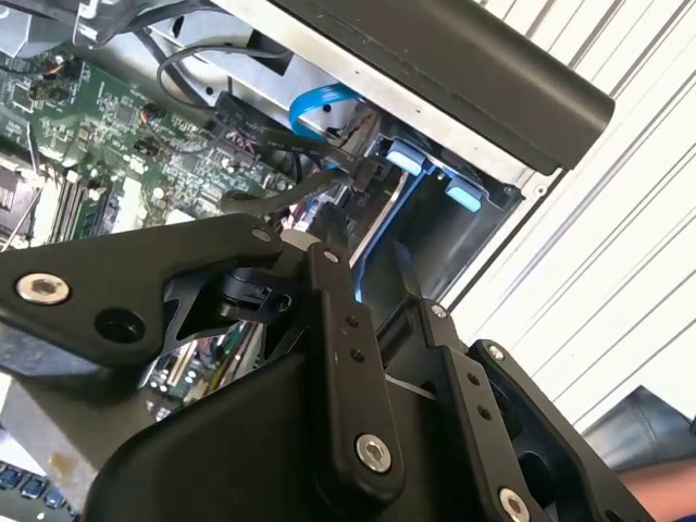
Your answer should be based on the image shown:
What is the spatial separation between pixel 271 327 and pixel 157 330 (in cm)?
4.3

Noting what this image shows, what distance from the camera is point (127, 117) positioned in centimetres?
33.3

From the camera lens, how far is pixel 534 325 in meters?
0.399

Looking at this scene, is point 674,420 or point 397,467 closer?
point 397,467

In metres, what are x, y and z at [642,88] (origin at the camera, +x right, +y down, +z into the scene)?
(0.210, -0.121, 0.303)

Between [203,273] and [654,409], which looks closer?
[203,273]

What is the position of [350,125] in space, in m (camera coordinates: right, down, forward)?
(0.002, -0.073, 0.236)

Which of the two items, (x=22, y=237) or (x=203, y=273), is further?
(x=22, y=237)

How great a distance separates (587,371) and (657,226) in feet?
0.505

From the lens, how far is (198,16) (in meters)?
0.224

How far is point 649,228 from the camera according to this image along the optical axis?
34.7 centimetres

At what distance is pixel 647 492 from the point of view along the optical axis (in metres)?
0.619

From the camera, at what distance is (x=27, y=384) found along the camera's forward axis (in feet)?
0.209

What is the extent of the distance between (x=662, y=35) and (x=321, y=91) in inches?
10.31

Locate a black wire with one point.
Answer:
[276,203]

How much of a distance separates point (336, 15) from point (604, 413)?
18.21 inches

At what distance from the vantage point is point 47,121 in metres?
0.340

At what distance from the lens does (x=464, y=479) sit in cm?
7.2
